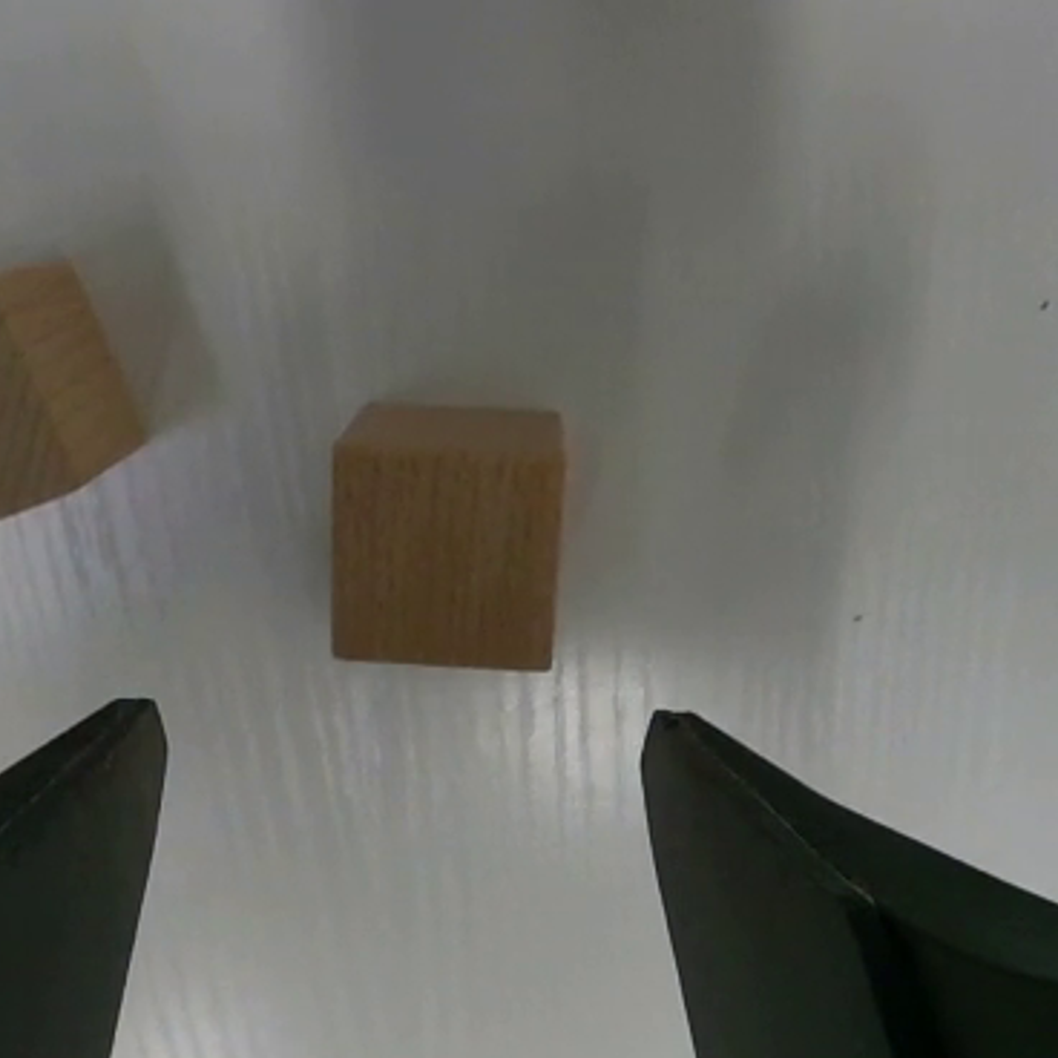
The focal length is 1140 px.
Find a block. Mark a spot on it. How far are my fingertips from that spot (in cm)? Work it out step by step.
Where the fingertips would meet: at (390, 751), depth ≈ 14.9 cm
Block: at (449, 533), depth ≈ 14.5 cm
Ahead = object depth - fingertip depth = 14.5 - 14.9 = -0.4 cm
Right of the fingertips ≈ 0.8 cm
Down from the fingertips ≈ -2.8 cm
Straight-line distance = sqrt(ahead^2 + right^2 + down^2) = sqrt((-0.4)^2 + 0.8^2 + (-2.8)^2) = 2.9 cm
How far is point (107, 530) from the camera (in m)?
0.180
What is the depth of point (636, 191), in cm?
15.6
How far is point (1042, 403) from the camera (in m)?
0.160
